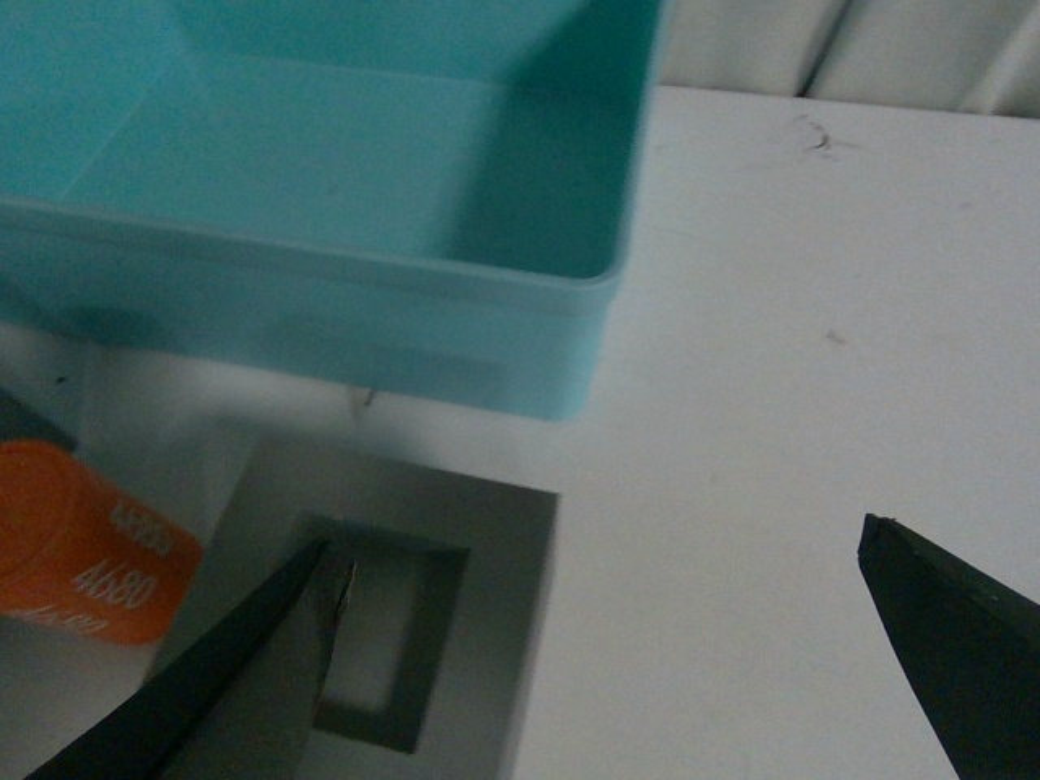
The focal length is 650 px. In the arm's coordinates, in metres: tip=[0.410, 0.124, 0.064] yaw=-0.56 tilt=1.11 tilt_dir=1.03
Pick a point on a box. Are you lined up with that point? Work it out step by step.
Box: at (366, 194)
Spot straight below the gripper: (553, 698)
Error right in the image ≈ -0.095 m
Error up in the image ≈ 0.238 m
Image right, in the arm's axes = (cos(yaw), sin(yaw)) = (cos(-0.56), sin(-0.56)) = (0.847, -0.531)
Image up, in the arm's axes = (-sin(yaw), cos(yaw)) = (0.531, 0.847)
Move = error right × image right + error up × image up = -0.095 × (0.847, -0.531) + 0.238 × (0.531, 0.847) = (0.046, 0.252) m
New position = tip + move = (0.410, 0.124) + (0.046, 0.252) = (0.456, 0.376) m
Distance to move = √(0.046² + 0.252²) = 0.256 m
Lined up (within 0.02 m)? 0.256 ≥ 0.02, so no
